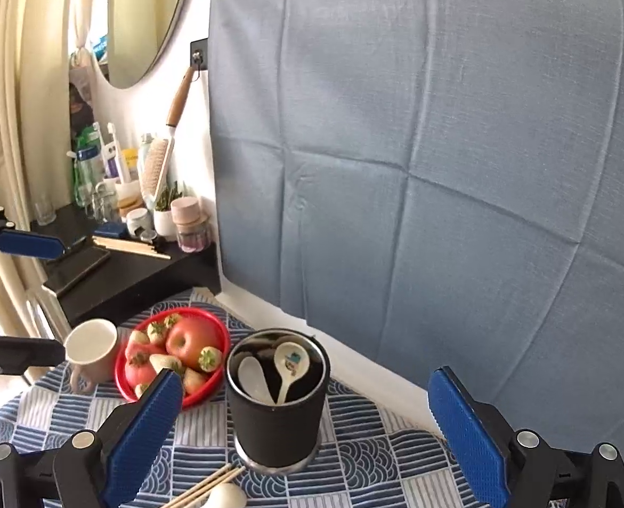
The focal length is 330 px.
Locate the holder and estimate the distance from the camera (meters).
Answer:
(278, 418), 0.274 meters

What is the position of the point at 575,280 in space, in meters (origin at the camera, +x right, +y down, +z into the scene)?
(0.279, 0.020, 0.263)

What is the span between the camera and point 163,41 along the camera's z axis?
0.51 metres

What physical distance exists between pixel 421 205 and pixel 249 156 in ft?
0.95

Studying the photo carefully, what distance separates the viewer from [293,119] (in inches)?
16.79

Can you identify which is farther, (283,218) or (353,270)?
(283,218)

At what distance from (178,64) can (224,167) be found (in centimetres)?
24.8

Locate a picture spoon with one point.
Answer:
(289,361)

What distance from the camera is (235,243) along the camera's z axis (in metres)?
0.62

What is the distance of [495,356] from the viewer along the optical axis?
14.04 inches

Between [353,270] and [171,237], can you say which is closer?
[353,270]

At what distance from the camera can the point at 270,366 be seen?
1.183 ft

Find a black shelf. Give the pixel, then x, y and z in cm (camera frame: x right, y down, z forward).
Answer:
[131, 279], at (-34.3, 4.3, 55.6)

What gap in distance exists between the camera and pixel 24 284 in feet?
2.48

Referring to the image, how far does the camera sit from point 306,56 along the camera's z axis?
37.2 centimetres

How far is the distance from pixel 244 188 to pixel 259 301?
23.0 centimetres

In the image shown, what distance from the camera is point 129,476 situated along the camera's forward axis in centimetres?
6.2

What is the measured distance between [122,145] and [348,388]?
0.86 metres

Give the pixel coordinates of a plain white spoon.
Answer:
(252,378)

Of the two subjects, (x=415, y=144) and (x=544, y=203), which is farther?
(x=415, y=144)

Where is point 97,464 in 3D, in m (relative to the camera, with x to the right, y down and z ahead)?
(-0.052, 0.050, 0.055)
